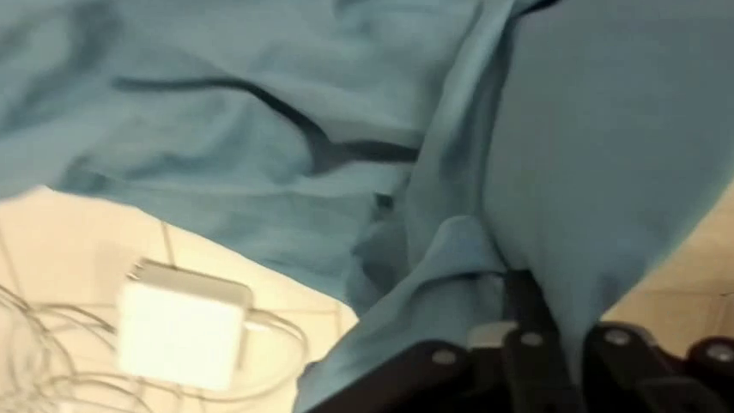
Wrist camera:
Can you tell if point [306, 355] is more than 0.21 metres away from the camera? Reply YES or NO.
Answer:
YES
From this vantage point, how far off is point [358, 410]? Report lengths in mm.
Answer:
103 millimetres
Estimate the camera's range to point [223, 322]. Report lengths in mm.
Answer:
438 millimetres
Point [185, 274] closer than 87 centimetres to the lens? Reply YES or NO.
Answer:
YES
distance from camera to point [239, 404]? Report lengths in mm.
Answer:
502 millimetres
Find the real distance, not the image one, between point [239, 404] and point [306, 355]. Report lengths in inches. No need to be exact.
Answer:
3 inches
